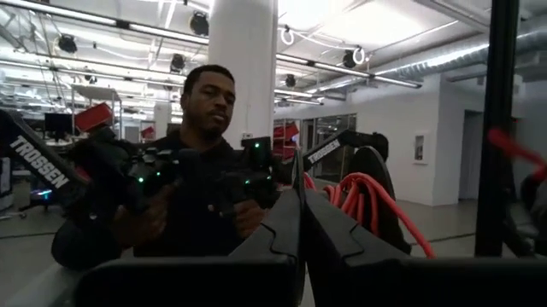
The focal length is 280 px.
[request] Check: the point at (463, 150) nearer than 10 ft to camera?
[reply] No.
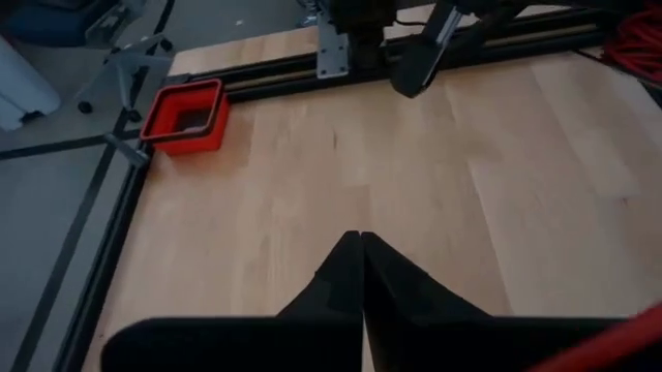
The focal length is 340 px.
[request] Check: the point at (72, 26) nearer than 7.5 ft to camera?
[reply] Yes.
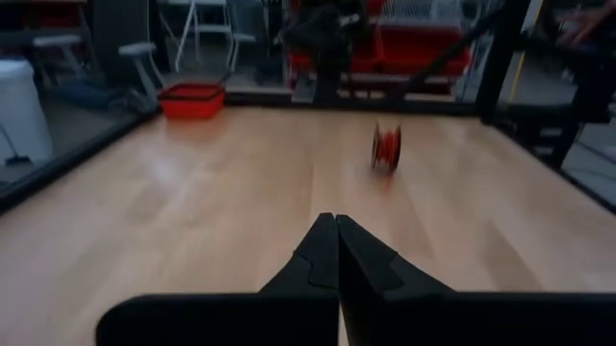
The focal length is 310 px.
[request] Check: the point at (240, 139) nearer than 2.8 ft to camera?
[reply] Yes.
